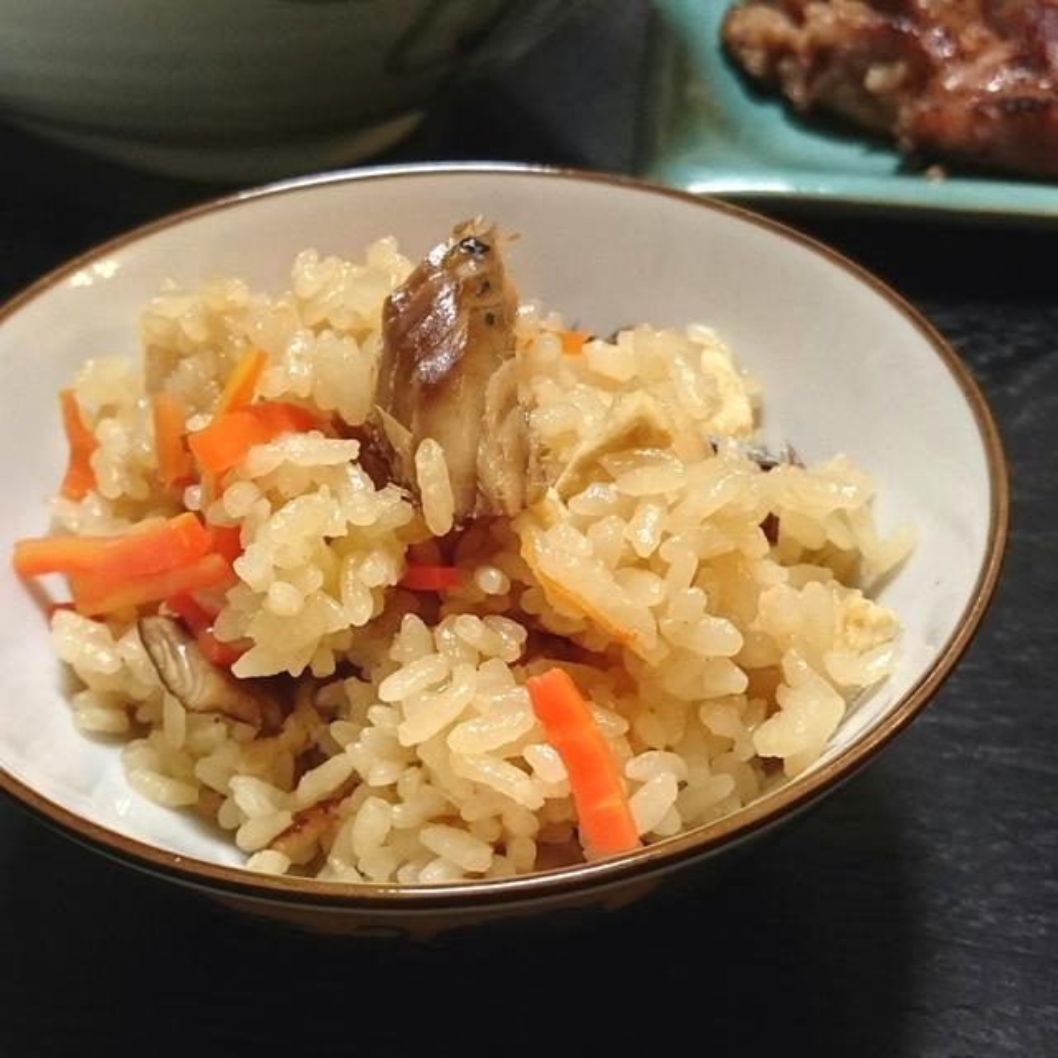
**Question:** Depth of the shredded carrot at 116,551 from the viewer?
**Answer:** 0.242 metres

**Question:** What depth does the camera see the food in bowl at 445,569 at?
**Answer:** 0.232 metres

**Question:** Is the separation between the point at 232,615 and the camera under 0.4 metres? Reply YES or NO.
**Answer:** YES

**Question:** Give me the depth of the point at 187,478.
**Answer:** 0.249 metres

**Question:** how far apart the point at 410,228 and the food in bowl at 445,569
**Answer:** 0.067 metres

